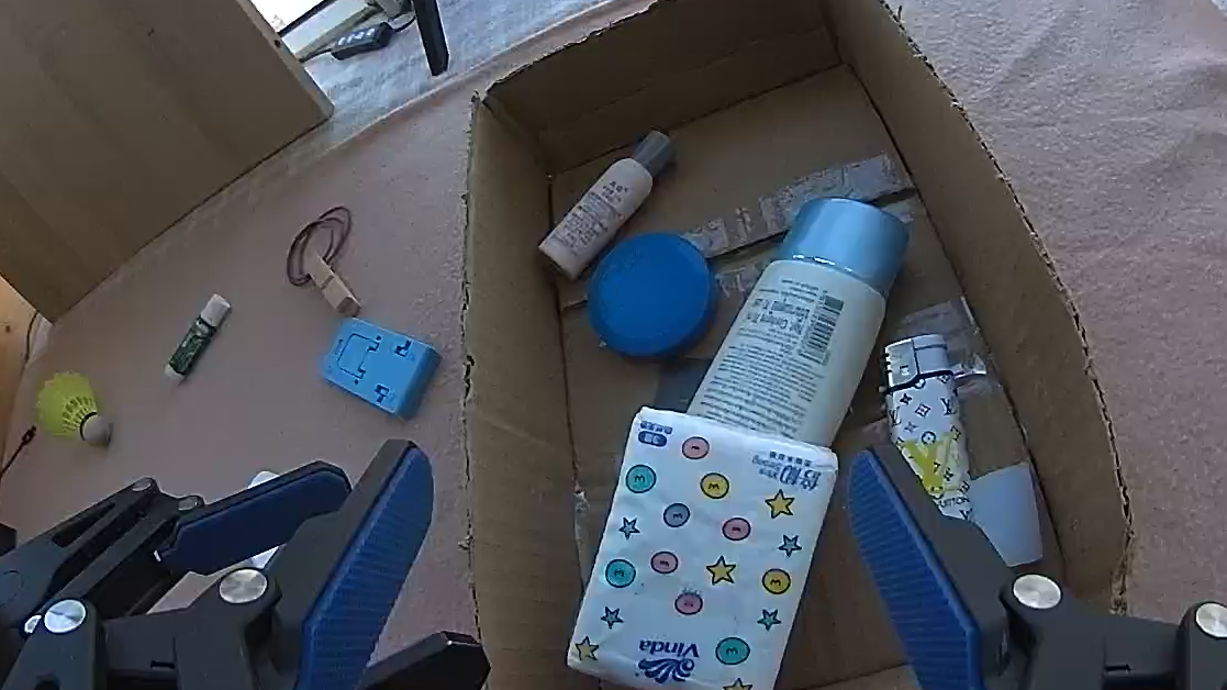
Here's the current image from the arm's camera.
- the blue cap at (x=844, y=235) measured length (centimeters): 3.9
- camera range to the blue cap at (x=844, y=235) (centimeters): 21.6
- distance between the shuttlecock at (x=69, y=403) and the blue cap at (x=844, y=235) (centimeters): 58.8
